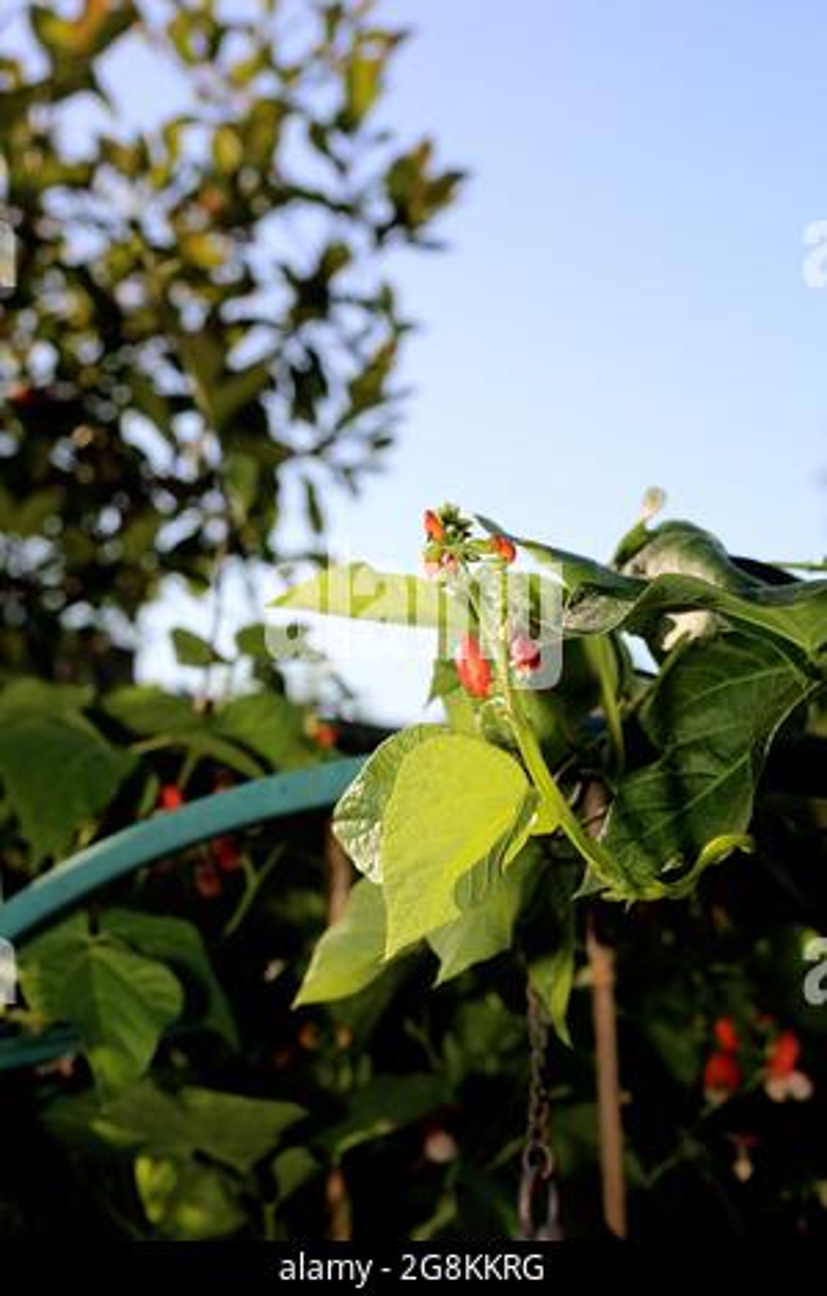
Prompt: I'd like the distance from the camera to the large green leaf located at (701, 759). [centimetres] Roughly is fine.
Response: That's 77 centimetres.

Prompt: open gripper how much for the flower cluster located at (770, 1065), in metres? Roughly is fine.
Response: I'd put it at 0.04 metres.

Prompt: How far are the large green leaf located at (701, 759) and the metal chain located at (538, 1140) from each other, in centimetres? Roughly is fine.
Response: I get 27 centimetres.

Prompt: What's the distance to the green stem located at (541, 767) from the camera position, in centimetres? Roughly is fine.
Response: 68 centimetres or so.

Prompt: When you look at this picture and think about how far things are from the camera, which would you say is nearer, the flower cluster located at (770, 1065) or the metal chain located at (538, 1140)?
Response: The metal chain sits closer.

